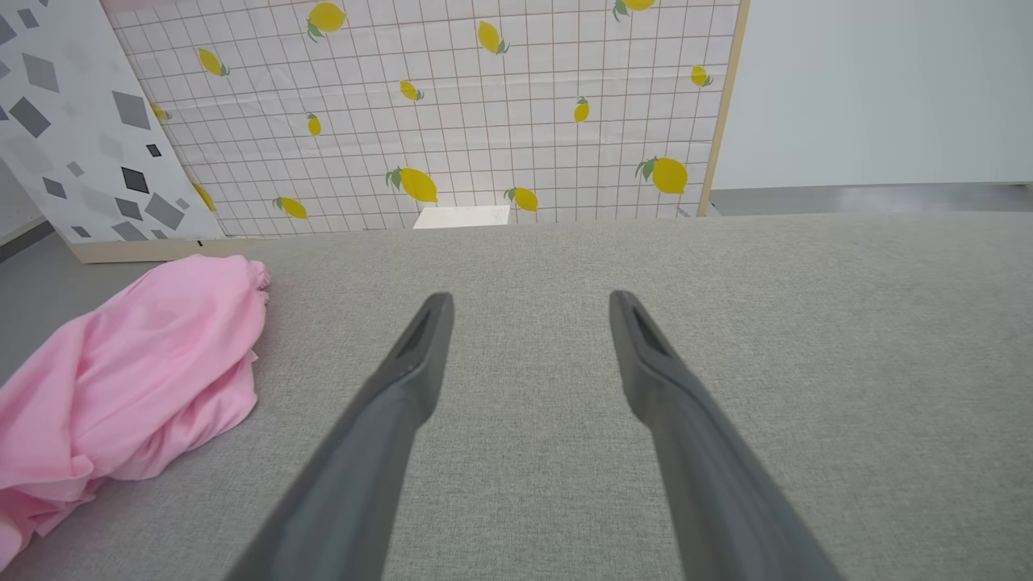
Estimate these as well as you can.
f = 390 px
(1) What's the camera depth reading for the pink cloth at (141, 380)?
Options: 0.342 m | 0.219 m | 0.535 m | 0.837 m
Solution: 0.219 m
